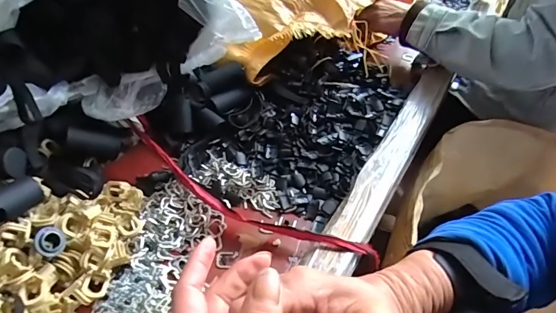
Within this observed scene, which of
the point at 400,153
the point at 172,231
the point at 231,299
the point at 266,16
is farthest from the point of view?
the point at 266,16

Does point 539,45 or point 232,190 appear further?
point 539,45

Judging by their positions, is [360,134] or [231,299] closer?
[231,299]

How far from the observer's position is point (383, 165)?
0.517 m

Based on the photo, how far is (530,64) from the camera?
0.565 m

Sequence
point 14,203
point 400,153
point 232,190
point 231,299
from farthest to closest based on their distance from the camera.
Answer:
point 400,153
point 232,190
point 14,203
point 231,299

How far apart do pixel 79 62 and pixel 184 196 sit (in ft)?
0.661

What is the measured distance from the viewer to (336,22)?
0.631 metres

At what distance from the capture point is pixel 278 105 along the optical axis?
0.568 m

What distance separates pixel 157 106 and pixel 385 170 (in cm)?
30.2

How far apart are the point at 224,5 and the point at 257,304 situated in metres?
0.346

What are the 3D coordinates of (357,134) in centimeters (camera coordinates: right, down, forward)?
(11.3, -3.2, 56.7)

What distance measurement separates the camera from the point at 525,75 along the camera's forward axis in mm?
578

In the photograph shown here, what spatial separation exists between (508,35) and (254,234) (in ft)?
1.511

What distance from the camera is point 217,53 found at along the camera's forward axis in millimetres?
491

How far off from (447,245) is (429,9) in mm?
514

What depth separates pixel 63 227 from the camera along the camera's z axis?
0.390 meters

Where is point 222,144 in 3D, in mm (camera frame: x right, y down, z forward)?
(-72, -15, 521)

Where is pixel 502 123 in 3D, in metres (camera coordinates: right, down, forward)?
(0.387, -0.056, 0.689)

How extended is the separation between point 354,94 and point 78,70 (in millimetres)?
378

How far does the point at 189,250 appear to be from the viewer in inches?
16.73

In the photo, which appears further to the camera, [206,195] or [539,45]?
[539,45]

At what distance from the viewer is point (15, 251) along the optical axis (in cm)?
35.9
